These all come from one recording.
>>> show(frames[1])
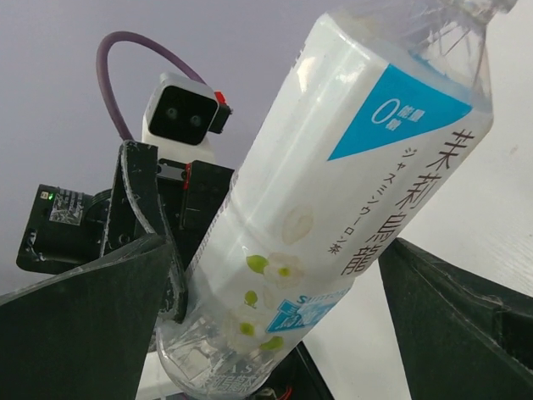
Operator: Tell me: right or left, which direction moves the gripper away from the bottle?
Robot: left
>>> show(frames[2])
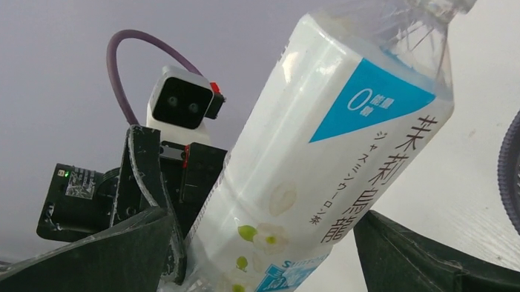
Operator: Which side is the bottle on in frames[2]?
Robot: right
